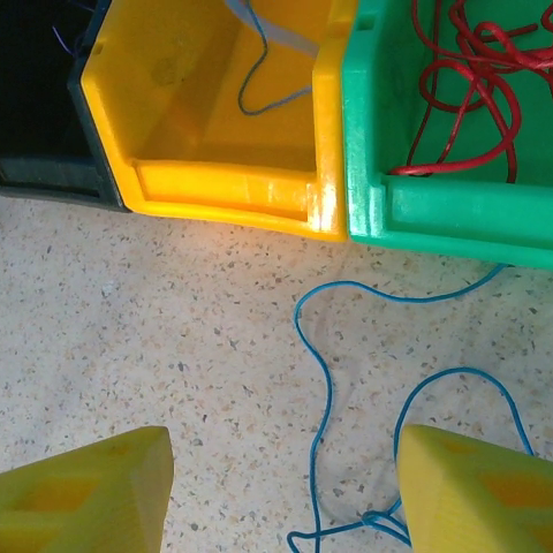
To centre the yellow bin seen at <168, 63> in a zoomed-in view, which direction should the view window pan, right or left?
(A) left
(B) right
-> (A)
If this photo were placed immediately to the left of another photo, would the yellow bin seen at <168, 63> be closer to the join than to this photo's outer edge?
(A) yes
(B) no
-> (B)
